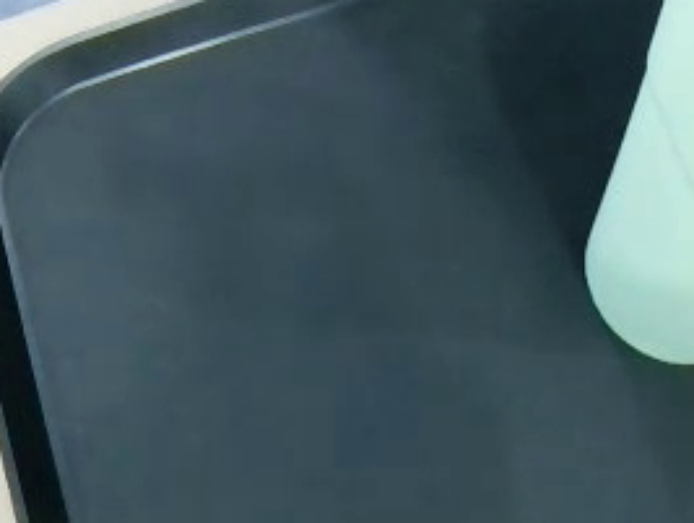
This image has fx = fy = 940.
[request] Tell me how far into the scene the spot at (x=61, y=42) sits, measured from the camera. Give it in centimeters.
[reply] 34.6
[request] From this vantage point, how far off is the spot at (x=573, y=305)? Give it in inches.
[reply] 12.3
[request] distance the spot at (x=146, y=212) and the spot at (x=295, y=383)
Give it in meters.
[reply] 0.083
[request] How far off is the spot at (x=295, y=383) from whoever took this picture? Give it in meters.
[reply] 0.305
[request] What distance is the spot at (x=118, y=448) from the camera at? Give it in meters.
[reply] 0.297
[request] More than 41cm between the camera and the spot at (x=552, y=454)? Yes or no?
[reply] No
